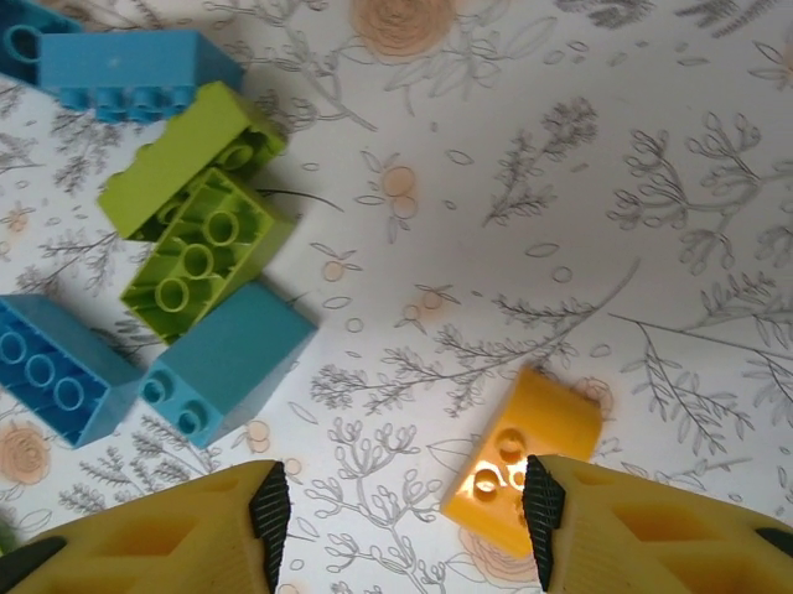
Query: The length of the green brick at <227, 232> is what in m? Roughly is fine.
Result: 0.06 meters
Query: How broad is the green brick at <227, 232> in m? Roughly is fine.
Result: 0.03 meters
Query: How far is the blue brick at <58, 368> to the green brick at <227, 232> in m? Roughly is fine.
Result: 0.09 meters
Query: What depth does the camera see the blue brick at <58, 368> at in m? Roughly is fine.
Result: 0.19 meters
